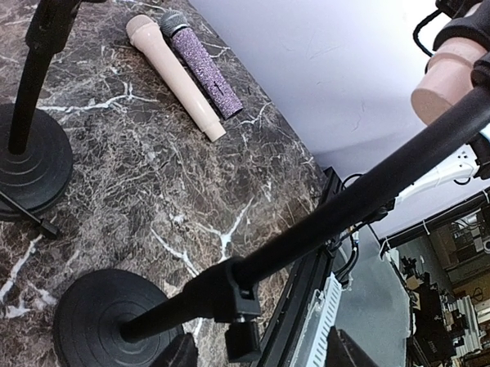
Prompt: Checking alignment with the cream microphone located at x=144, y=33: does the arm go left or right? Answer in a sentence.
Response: The cream microphone located at x=144, y=33 is positioned to the gripper's left.

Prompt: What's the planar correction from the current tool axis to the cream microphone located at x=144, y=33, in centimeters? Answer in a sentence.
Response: The sideways and vertical offset from the gripper's axis to the cream microphone located at x=144, y=33 is 16.5 cm to the left and 16.8 cm up.

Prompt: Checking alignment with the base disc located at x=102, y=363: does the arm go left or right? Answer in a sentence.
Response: The base disc located at x=102, y=363 is positioned to the gripper's left.

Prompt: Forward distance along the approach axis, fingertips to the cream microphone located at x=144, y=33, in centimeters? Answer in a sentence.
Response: The cream microphone located at x=144, y=33 lies ahead of the gripper tips, along the gripper axis, by 34.1 cm.

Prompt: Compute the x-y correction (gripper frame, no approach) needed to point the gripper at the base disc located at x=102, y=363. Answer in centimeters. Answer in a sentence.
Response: The in-plane displacement from the gripper axis to the base disc located at x=102, y=363 amounts to 11.3 cm to the left and 8.7 cm down.

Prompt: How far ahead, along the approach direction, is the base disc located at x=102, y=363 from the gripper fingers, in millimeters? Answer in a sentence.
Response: The along-axis distance from the fingertips to the base disc located at x=102, y=363 works out to 32 mm.

